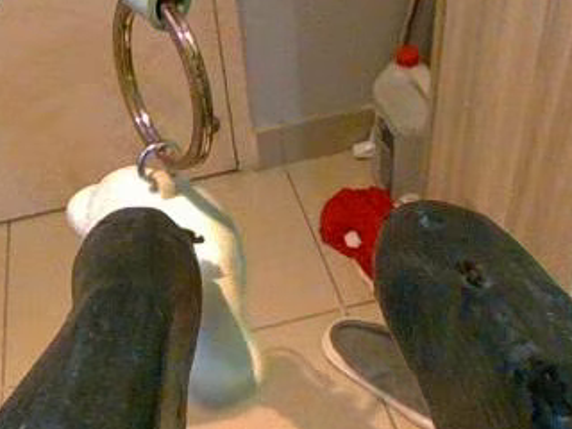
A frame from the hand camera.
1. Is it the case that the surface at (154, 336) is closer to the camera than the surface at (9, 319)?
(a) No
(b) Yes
b
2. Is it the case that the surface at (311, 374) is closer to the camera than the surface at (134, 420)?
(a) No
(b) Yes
a
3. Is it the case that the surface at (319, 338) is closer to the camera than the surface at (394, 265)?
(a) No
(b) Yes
a
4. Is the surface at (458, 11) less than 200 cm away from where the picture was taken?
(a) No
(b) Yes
b
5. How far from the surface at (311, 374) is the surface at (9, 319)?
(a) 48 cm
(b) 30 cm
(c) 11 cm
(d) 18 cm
a
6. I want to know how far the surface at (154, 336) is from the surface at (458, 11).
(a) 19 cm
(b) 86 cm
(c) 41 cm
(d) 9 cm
b
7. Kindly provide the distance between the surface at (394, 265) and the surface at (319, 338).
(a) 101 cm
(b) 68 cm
a
